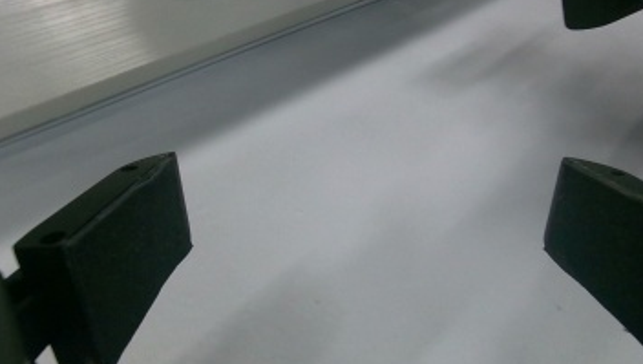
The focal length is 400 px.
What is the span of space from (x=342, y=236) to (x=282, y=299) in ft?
0.113

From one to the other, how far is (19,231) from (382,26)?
21.7cm

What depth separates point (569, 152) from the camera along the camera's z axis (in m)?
0.201

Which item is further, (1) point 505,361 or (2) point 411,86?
(2) point 411,86

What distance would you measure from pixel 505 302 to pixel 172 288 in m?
0.122

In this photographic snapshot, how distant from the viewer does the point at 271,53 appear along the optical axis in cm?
22.4

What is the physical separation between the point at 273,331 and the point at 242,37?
0.490ft

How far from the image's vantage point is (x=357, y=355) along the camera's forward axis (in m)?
0.131

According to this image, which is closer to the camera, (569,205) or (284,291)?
(569,205)

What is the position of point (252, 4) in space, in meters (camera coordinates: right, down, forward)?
(-0.038, -0.099, 0.222)

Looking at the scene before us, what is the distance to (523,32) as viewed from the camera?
269 mm

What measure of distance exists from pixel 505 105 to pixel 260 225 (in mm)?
154

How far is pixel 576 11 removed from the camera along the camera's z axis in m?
0.133

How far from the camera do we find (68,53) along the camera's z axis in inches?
7.17

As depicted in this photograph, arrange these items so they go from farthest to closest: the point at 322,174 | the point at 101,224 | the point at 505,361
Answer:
the point at 322,174, the point at 505,361, the point at 101,224

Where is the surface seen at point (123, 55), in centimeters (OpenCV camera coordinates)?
(-9.0, -5.8, 18.5)

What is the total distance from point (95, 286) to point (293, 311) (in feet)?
0.280

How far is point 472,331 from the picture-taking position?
140 mm

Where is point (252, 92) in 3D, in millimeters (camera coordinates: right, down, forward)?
(-35, -46, 204)

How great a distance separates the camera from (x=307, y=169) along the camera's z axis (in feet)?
0.581

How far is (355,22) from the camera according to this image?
252 millimetres

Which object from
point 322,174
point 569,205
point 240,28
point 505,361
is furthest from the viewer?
point 240,28
